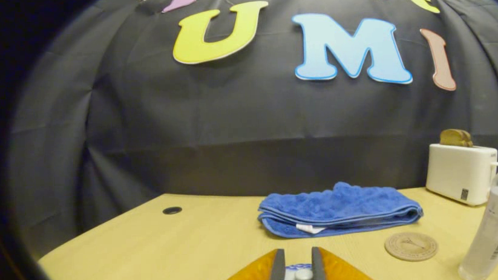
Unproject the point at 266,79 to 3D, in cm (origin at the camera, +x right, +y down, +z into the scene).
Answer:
(4.3, -20.6, 54.8)

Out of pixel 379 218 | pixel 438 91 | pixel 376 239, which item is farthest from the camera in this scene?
pixel 438 91

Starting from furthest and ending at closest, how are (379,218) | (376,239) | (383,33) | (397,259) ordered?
(383,33) → (379,218) → (376,239) → (397,259)

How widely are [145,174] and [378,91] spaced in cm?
84.2

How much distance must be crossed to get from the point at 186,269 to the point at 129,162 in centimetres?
56.5

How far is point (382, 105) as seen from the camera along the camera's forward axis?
0.470 m

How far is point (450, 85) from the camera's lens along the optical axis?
0.365 m

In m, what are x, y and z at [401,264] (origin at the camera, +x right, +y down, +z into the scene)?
(0.194, 0.186, 0.145)

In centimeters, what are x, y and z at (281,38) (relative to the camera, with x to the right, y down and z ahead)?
(7.8, -37.5, 54.6)

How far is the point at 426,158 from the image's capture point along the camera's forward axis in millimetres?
431

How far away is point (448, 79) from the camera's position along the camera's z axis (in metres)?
0.365

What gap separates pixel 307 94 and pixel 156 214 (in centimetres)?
56.6

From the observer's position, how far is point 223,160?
1.897 feet

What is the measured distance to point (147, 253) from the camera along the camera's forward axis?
25.4 cm

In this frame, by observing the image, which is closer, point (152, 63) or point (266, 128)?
point (266, 128)

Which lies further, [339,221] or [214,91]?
[214,91]

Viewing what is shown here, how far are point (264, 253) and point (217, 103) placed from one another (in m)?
0.466

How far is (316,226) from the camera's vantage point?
0.310m

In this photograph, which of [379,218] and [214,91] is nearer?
[379,218]

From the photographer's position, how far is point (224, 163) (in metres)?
0.579

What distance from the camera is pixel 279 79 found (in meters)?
0.540

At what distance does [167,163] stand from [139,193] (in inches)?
8.59

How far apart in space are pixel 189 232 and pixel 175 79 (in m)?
0.515
